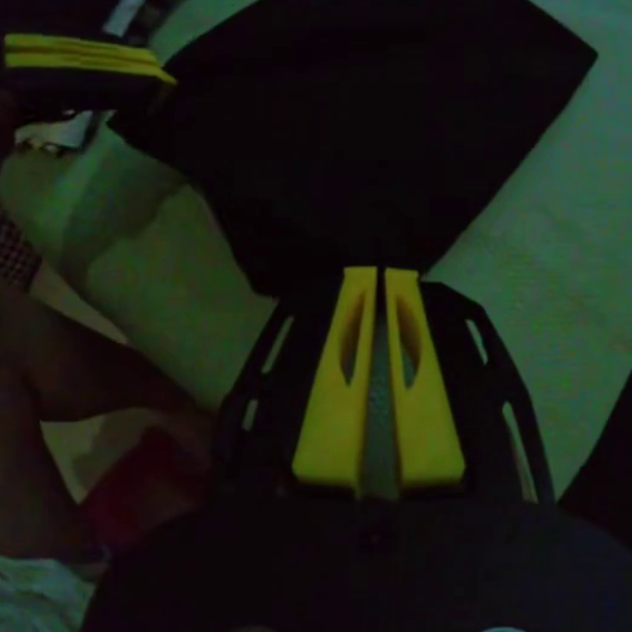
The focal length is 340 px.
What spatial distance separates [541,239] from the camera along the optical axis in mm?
272

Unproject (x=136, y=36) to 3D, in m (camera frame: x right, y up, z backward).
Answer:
(-0.252, 0.336, -0.310)

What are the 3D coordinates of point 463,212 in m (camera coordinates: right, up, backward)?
(0.134, 0.095, -0.278)

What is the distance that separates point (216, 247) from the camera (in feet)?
1.016

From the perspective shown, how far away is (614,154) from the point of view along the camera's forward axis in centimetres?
26.6

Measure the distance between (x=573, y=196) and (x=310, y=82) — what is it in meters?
0.303

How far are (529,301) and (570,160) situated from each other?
0.178 meters

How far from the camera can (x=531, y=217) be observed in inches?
10.77

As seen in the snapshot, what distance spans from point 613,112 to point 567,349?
334 millimetres

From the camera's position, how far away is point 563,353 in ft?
0.869

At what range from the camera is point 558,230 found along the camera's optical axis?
270 millimetres

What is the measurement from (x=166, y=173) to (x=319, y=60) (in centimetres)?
19.6

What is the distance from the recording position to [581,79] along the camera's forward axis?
0.273 metres

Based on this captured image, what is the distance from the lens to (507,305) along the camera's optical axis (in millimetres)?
273

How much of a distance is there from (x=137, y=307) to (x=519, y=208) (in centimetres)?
39.4

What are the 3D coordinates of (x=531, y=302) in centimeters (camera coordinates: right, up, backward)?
(20.1, 0.9, -27.1)

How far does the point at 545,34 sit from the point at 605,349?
42.5cm

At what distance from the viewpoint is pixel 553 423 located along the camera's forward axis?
0.859 ft
